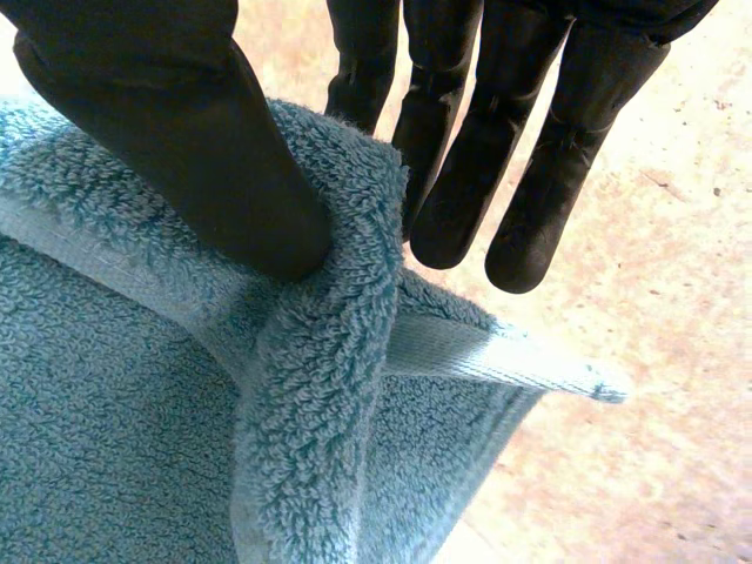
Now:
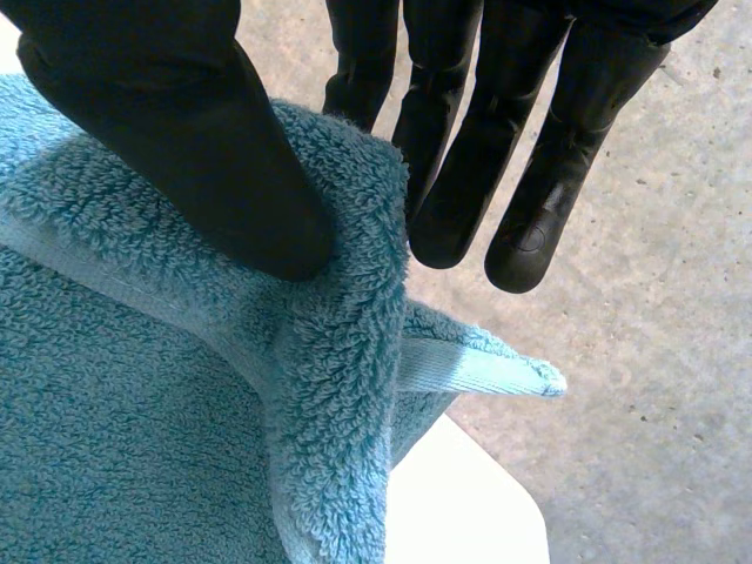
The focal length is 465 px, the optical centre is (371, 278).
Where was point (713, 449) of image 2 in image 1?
out of view
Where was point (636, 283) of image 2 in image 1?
[658, 392]
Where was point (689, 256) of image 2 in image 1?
[710, 366]
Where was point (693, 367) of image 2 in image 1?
[729, 481]
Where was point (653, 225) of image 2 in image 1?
[671, 334]
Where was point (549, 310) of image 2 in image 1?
[572, 419]
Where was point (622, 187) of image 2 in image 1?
[636, 297]
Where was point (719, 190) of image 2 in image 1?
[733, 301]
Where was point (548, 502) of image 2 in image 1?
out of view
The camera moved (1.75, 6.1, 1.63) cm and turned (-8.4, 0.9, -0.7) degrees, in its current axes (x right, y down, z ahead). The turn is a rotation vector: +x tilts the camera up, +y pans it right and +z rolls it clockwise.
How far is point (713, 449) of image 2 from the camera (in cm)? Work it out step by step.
Match in image 1: out of view, so can't triangulate
Estimated depth ≈ 64.8 cm
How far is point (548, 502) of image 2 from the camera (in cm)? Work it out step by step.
Match in image 1: out of view, so can't triangulate
Estimated depth ≈ 72.6 cm
